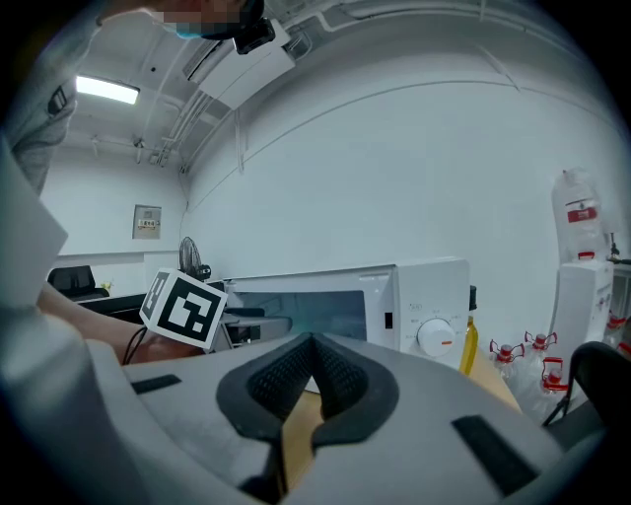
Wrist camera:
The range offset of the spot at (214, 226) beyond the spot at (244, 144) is 0.8 feet.
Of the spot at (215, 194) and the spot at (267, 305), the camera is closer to the spot at (267, 305).
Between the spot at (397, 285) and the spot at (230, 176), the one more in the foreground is the spot at (397, 285).
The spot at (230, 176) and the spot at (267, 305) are 5.0 feet apart.
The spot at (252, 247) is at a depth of 3.9 feet.
